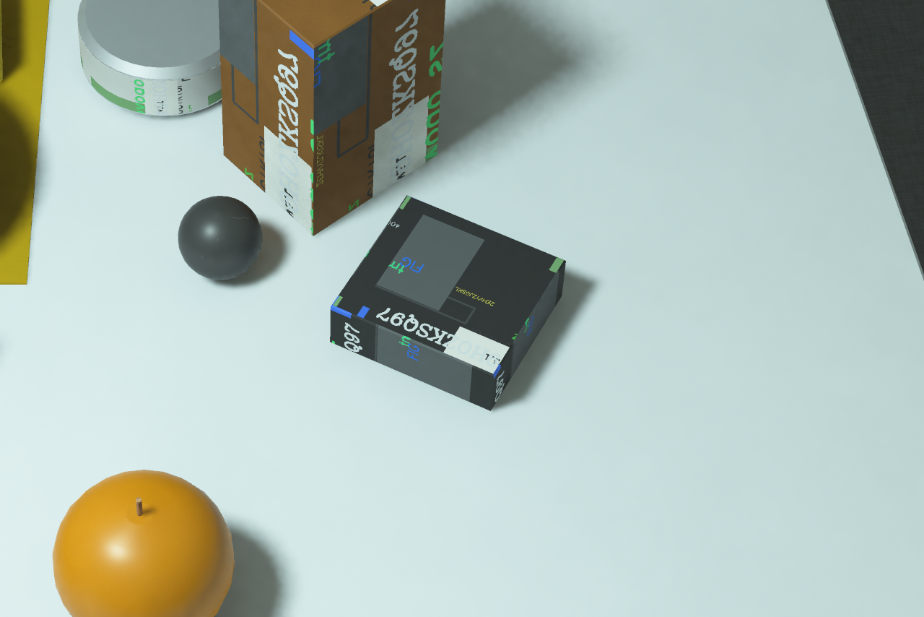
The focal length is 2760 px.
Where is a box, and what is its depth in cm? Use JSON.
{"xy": [447, 302], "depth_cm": 127.3}
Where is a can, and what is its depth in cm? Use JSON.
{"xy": [152, 53], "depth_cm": 135.2}
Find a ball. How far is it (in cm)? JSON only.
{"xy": [219, 238], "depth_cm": 128.2}
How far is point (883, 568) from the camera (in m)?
1.228
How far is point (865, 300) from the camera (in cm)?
132.2
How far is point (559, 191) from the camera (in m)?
1.355
